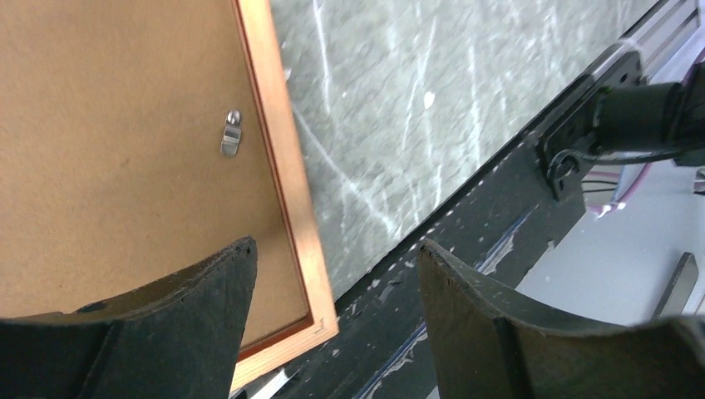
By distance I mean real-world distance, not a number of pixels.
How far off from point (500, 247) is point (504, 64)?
0.152m

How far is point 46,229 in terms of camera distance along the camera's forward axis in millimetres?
142

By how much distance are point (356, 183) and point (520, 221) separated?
17.8 centimetres

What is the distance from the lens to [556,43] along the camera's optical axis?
0.323m

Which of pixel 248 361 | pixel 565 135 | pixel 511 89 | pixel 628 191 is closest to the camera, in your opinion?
pixel 248 361

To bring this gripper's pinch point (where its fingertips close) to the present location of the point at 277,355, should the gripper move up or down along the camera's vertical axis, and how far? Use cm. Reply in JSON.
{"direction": "down", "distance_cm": 6.6}

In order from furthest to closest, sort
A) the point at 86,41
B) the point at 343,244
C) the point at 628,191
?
the point at 628,191 > the point at 343,244 > the point at 86,41

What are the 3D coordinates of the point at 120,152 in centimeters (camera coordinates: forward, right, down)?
(15.2, -9.9, -2.1)

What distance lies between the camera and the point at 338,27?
20.9cm

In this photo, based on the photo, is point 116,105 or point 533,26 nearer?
point 116,105

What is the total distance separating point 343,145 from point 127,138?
114 mm

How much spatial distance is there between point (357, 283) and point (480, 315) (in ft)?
0.553

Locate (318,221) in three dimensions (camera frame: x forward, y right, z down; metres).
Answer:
(0.219, -0.020, 0.012)

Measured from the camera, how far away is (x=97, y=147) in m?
0.148

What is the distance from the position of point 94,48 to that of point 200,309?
0.122 meters

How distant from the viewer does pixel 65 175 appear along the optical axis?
0.469 ft

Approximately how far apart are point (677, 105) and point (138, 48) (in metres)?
0.389

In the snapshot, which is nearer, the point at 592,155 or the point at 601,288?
the point at 592,155

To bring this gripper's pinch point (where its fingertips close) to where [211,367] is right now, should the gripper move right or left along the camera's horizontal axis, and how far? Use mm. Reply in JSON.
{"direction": "left", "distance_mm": 34}

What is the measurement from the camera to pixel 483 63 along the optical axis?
0.277 m

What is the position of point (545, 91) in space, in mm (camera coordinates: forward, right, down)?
(323, 177, -101)

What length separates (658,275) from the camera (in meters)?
0.529

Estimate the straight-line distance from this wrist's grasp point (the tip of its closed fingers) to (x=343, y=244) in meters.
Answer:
0.081

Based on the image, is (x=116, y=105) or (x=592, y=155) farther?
(x=592, y=155)

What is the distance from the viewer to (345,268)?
23.4 centimetres

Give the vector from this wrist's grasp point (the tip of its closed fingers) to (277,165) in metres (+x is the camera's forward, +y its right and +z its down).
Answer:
(0.032, -0.031, -0.036)

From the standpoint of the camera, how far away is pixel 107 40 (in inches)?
5.73
